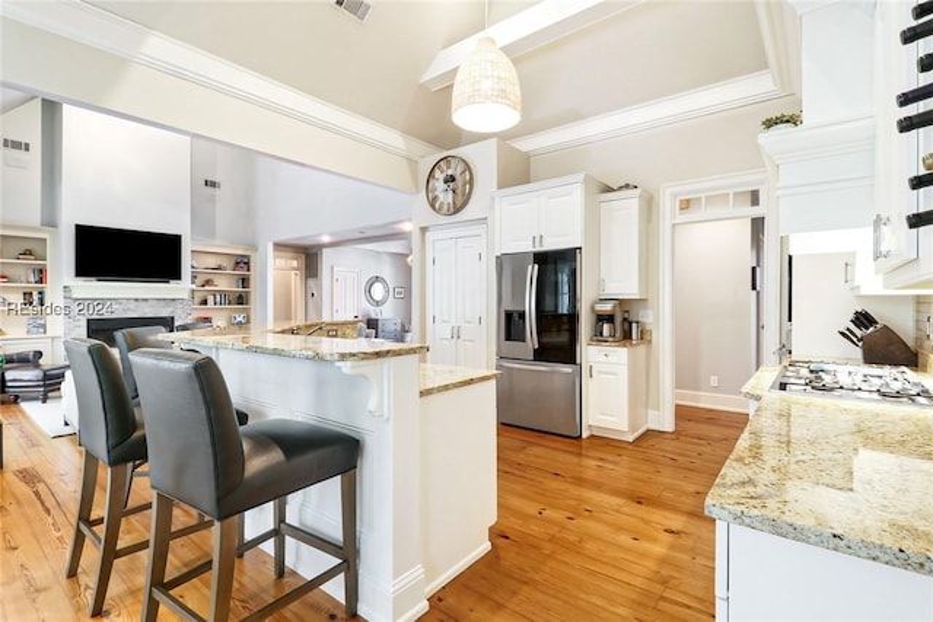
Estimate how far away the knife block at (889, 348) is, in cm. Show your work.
Opposite edges: (861, 353), (917, 353)
Real span ≈ 27.9 cm
Span in pixels = 917 − 861 = 56 px
Focal length ≈ 440 px
Depth = focal length × real span / span in pixels = 440 × 27.9 / 56 = 219.2 cm
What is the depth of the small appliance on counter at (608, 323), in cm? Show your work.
Opposite edges: (607, 299), (607, 341)
Real span ≈ 39.5 cm
Span in pixels = 341 − 299 = 42 px
Depth = focal length × real span / span in pixels = 440 × 39.5 / 42 = 413.8 cm
